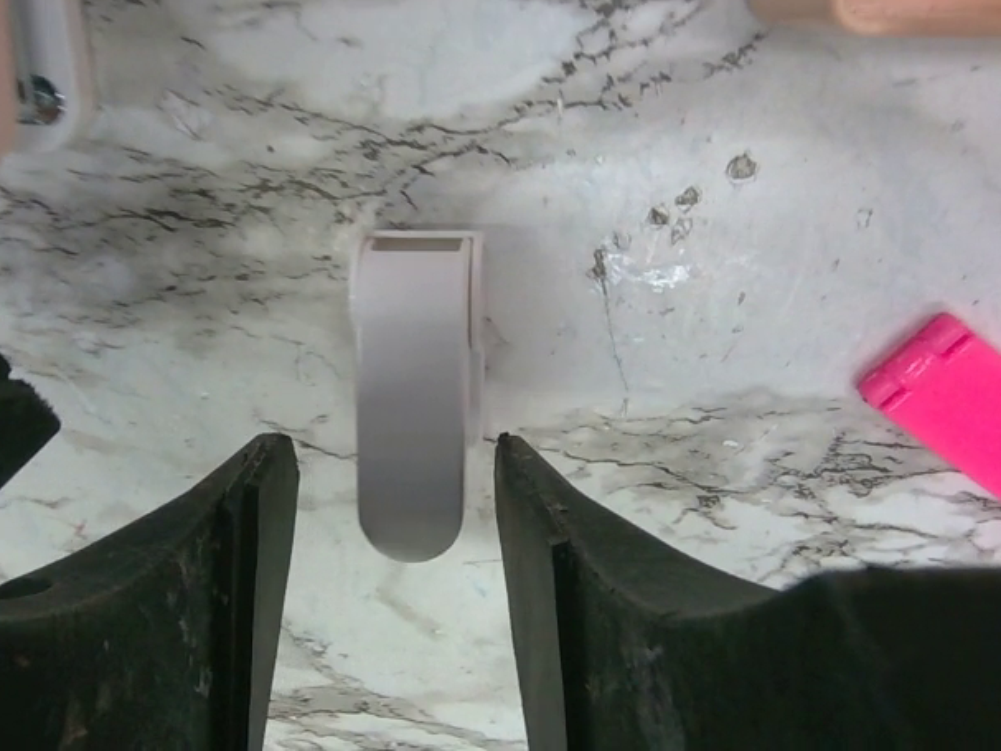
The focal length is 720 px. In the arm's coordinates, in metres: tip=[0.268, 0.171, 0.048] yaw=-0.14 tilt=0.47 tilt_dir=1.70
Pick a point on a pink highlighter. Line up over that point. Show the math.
Pink highlighter: pixel (960, 396)
Going straight down, the gripper lands at: (393, 449)
Gap right in the picture ≈ 0.124 m
Gap up in the picture ≈ 0.003 m
Picture right, in the arm's axes = (cos(yaw), sin(yaw)) = (cos(-0.14), sin(-0.14)) = (0.990, -0.140)
Picture up, in the arm's axes = (-sin(yaw), cos(yaw)) = (0.140, 0.990)
Move = gap right * picture right + gap up * picture up = 0.124 * (0.990, -0.140) + 0.003 * (0.140, 0.990) = (0.123, -0.014) m
New position = tip + move = (0.268, 0.171) + (0.123, -0.014) = (0.391, 0.157) m
Length of the move = sqrt(0.123^2 + (-0.014)^2) = 0.124 m
Lined up already (within 0.02 m)? 0.124 >= 0.02, so no
